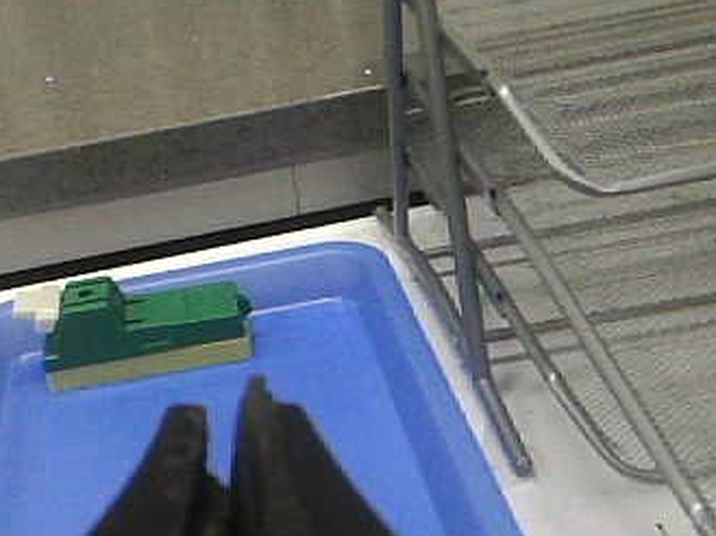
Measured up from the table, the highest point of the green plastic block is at 4.9 centimeters.
